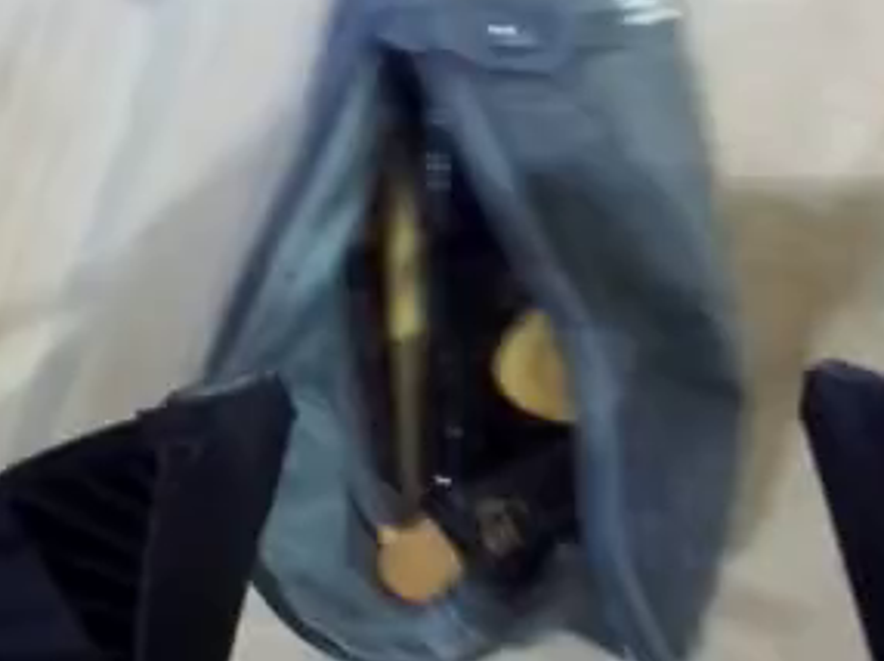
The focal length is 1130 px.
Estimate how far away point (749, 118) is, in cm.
31.1
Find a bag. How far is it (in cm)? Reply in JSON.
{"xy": [502, 508], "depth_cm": 30.2}
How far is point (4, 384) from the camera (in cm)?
36.8
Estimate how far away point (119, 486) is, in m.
0.171
